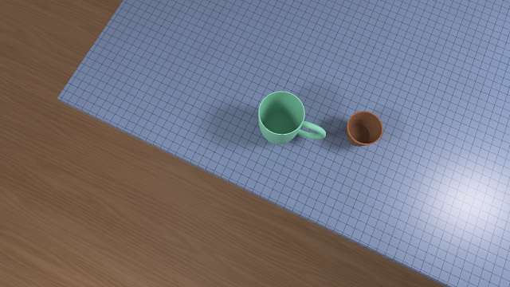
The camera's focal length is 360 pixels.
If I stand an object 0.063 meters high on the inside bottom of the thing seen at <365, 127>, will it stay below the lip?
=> No.
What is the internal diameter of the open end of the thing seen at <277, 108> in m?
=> 0.069 meters.
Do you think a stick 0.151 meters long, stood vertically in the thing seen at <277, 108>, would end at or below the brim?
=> No.
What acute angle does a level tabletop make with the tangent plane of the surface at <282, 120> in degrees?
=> 0°.
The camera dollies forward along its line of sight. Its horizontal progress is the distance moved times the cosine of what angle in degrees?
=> 74°.
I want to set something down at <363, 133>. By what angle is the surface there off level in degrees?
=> 1°.
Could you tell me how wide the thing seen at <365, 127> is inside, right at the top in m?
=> 0.053 meters.
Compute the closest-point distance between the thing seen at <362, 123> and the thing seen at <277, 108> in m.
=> 0.036 meters.
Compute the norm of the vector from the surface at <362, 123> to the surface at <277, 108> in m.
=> 0.147 meters.
